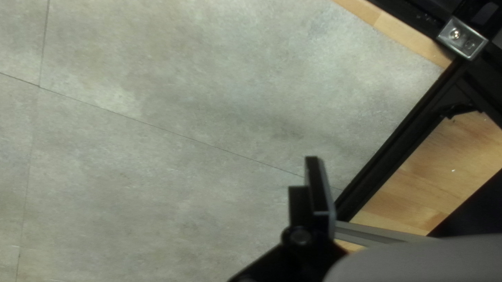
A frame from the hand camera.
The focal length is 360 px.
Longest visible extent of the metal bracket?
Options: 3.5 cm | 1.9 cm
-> 3.5 cm
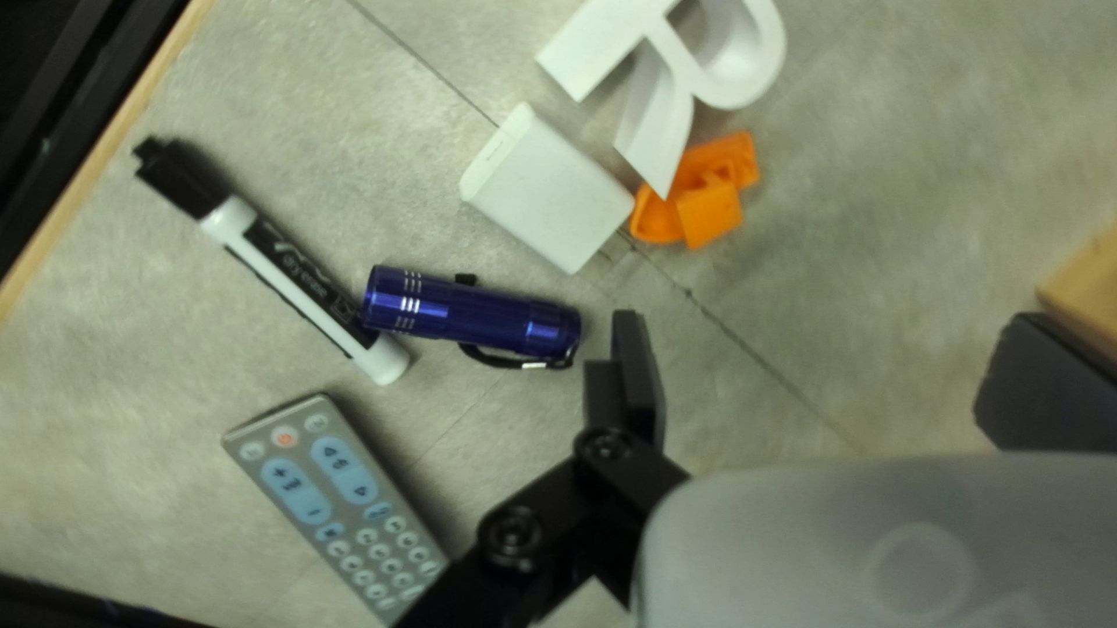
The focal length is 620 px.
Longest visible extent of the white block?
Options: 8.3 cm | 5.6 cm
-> 5.6 cm
